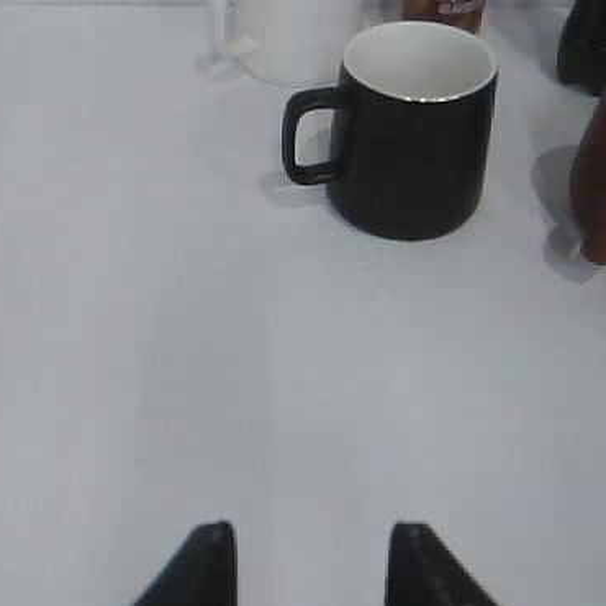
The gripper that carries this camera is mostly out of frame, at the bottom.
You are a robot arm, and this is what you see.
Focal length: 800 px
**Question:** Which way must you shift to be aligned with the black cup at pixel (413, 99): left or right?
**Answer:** right

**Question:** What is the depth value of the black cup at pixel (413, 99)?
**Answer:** ~15.1 in

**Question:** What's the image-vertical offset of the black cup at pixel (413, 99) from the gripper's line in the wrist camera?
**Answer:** 2.2 in up

